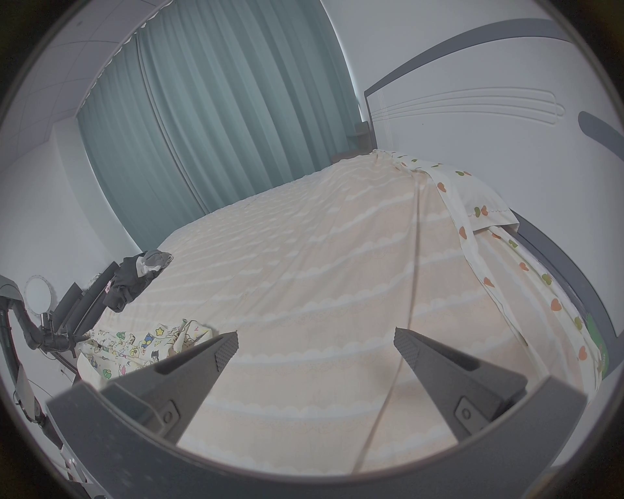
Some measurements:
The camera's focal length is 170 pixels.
Euclidean the surface at (462, 266)–the surface at (188, 205): 2207 millimeters
Euclidean the surface at (207, 190)–the surface at (230, 191): 266 millimeters
Euclidean the surface at (354, 402)–the surface at (272, 333): 167 millimeters
farther item, the surface at (462, 266) vs the surface at (432, 175): the surface at (432, 175)
the surface at (230, 191) depth from viewpoint: 1542 millimeters
the surface at (207, 190) depth estimate: 1526 millimeters
the surface at (188, 205) z-depth: 1607 millimeters
the surface at (354, 402) depth value: 151 millimeters
